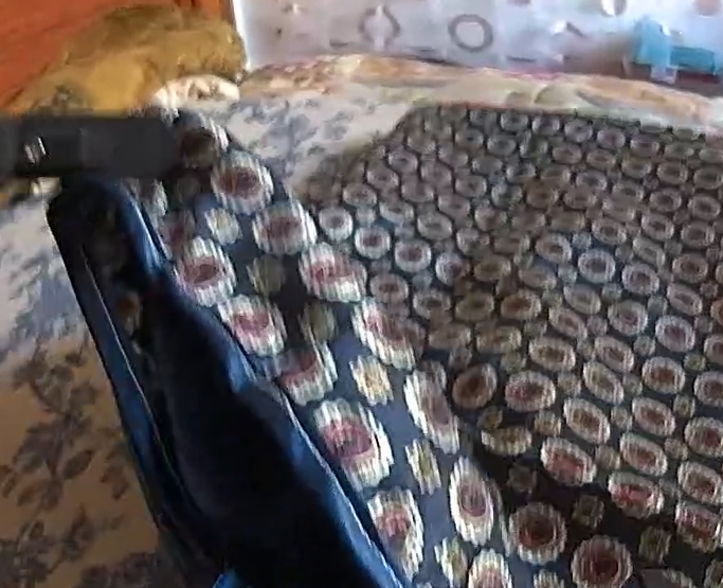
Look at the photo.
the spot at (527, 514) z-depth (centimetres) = 16.0
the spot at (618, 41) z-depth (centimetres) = 191.1
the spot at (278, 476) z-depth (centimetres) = 11.8
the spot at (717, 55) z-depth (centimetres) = 172.2
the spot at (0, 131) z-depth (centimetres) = 13.5
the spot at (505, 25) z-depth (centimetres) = 204.0
